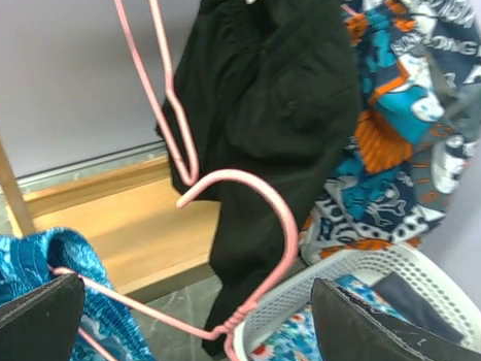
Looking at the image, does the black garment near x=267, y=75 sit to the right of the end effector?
yes
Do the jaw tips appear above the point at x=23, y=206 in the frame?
no
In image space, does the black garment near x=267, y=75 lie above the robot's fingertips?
yes
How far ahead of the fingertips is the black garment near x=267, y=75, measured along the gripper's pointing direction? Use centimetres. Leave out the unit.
35
